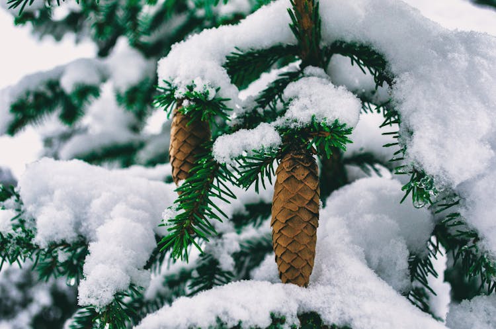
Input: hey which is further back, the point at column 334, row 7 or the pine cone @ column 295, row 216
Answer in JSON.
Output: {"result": "point at column 334, row 7"}
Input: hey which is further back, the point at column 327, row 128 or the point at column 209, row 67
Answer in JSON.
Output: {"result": "point at column 209, row 67"}
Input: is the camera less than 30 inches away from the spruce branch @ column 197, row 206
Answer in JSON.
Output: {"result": true}
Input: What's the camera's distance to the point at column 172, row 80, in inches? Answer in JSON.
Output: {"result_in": 18.4}
